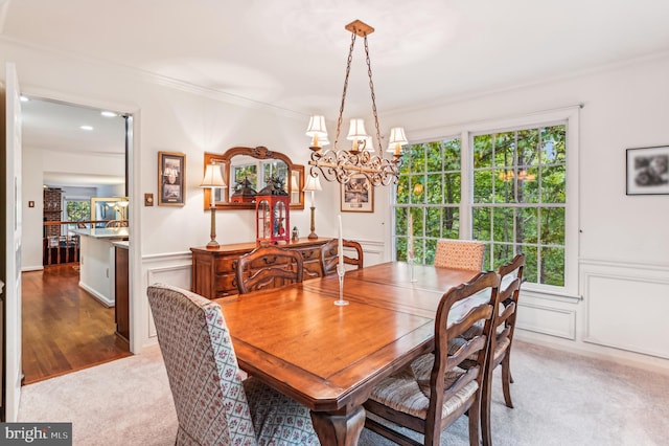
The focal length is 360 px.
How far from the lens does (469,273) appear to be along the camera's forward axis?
2867 mm

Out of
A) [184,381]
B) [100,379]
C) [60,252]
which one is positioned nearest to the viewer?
[184,381]

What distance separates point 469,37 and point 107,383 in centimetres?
366

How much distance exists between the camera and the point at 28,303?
4816mm

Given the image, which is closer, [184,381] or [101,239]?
[184,381]

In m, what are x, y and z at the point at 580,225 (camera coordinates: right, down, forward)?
(2.22, 0.02, 3.27)

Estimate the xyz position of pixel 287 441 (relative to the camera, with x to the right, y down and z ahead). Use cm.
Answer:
(-17, 80, 133)

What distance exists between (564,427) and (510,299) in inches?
32.8

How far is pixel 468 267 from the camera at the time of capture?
3.12 meters

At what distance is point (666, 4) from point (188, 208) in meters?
3.95

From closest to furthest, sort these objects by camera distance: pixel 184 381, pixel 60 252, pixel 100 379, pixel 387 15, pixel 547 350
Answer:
1. pixel 184 381
2. pixel 387 15
3. pixel 100 379
4. pixel 547 350
5. pixel 60 252

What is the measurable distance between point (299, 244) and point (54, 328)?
274 cm

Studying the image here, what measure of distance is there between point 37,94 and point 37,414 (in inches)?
87.8

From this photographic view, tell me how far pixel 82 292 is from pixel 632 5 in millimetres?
6931

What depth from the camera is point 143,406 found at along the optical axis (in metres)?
2.39

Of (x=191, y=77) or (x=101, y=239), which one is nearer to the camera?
(x=191, y=77)

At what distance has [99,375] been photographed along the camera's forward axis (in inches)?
111

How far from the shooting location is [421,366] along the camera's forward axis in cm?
188

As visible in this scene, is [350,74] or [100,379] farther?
[350,74]

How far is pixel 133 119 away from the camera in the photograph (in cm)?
323

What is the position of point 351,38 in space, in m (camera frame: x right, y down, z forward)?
(0.12, -1.32, 2.60)

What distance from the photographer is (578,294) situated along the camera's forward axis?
3.29 metres

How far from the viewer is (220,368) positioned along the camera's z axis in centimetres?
114
